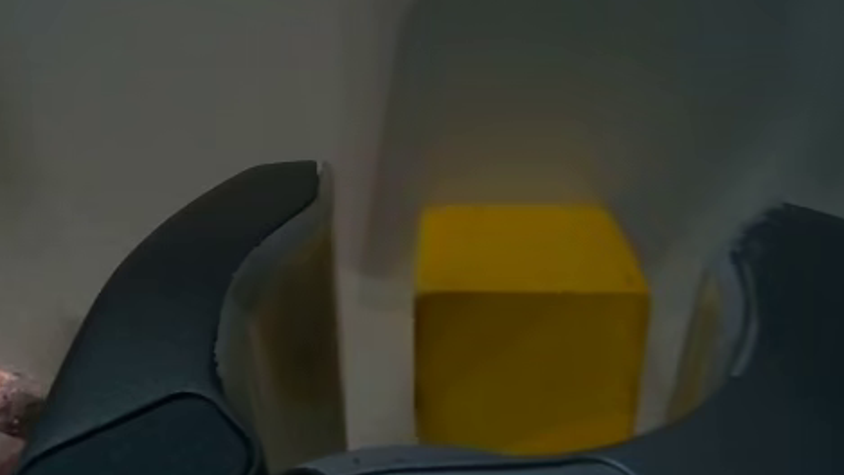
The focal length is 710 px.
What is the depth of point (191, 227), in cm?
9.6
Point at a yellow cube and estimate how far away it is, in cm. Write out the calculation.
Location: (529, 326)
Endpoints: (414, 329), (646, 329)
Span in the image = 646 − 414 = 232 px
Real span ≈ 4.0 cm
Distance from the camera = focal length × real span ÷ span in the image = 710 × 4.0 ÷ 232 = 12.2 cm
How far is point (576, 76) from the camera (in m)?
0.141
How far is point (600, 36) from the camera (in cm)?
13.7
